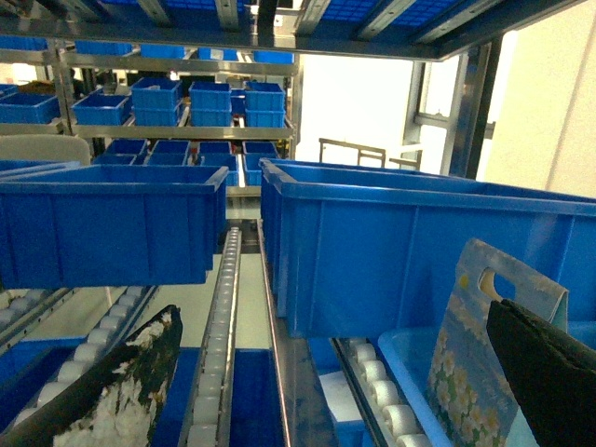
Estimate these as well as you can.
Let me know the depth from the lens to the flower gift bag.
approx. 276 mm
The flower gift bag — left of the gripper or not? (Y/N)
N
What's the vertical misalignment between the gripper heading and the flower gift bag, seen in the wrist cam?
down 179 mm
